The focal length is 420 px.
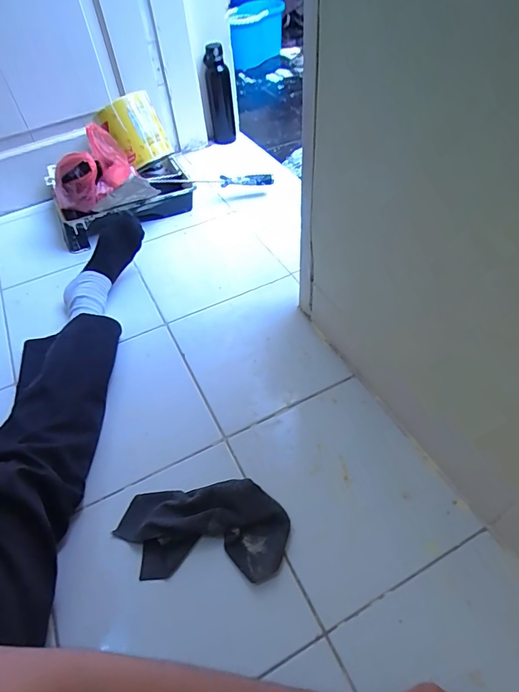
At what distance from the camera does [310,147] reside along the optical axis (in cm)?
60.0

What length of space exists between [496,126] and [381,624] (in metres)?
0.695

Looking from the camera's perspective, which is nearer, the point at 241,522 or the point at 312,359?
the point at 241,522

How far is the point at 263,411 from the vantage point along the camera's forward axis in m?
0.713

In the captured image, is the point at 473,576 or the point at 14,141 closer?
the point at 473,576

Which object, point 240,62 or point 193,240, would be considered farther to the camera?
point 240,62

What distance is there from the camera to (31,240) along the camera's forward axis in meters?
1.101

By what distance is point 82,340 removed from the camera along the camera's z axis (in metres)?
0.758

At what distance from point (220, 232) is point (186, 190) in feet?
0.437

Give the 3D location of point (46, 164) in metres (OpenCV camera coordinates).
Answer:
(-0.566, -0.480, 1.104)

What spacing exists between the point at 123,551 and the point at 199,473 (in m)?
0.146

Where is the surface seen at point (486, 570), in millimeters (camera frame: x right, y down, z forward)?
(302, 298, 553)

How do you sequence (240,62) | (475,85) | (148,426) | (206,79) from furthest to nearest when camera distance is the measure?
(240,62)
(206,79)
(148,426)
(475,85)

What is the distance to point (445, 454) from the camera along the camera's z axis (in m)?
0.637

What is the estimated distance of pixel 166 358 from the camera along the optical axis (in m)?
0.798

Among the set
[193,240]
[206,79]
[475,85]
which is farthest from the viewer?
[206,79]

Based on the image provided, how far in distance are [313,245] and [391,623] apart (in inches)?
21.80

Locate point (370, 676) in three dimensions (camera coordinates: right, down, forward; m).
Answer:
(0.129, 0.383, 0.482)

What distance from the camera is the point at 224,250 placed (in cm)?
112.9

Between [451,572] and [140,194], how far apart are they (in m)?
0.958

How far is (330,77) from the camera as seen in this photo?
0.536 metres

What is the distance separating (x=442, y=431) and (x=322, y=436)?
18.4 cm

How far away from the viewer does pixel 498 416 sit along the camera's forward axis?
61.9cm
